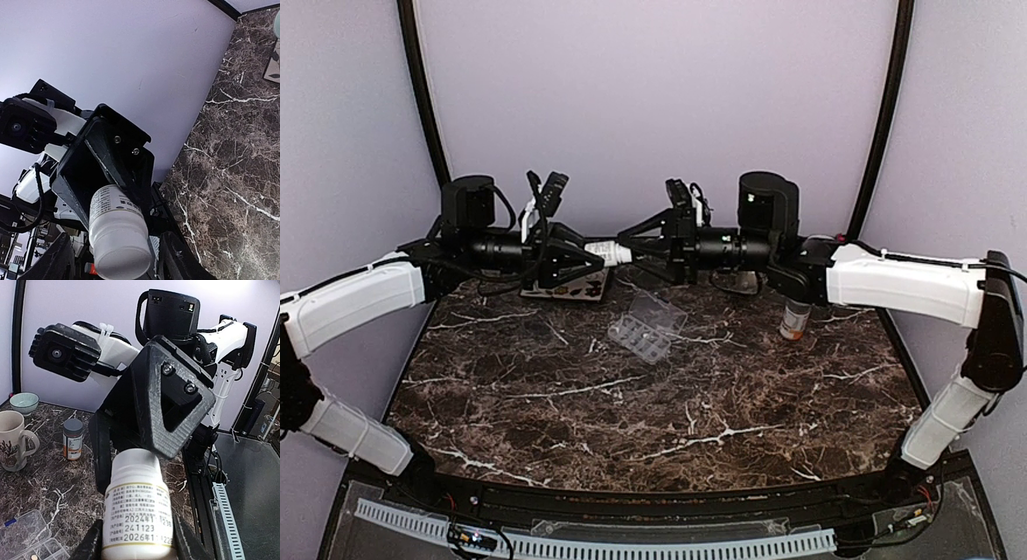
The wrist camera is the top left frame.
1. Estimate how far from the lens the white cap at (121, 253) is. Measure in millimeters. A rough figure will do. Number only.
80
2. Which side of the fingers is the white cap at (121, 253) on, and how far over? Measure in millimeters. A rough figure will do.
2 right
